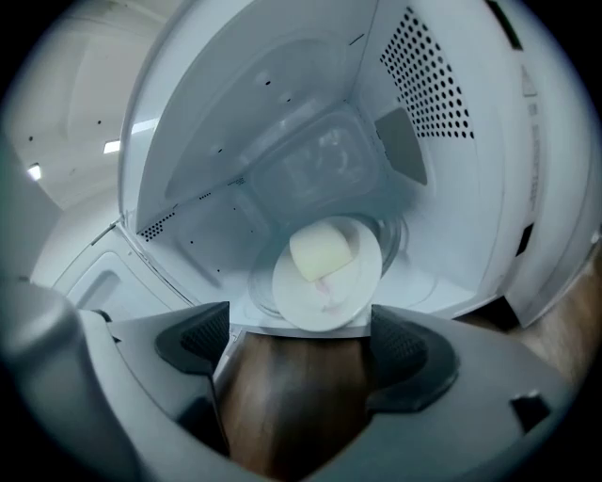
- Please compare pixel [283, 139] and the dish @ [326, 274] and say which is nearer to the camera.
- The dish @ [326, 274].
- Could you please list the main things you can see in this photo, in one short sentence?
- I can see an open white microwave, a round white plate, a pale block-shaped item, gripper jaws with black pads, and a brown surface.
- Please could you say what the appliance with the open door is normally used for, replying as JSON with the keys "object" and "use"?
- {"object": "microwave", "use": "heating or cooking food"}
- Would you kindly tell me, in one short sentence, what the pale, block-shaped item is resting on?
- It is resting on a round white plate.
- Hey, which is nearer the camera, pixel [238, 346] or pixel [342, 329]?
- Pixel [342, 329].
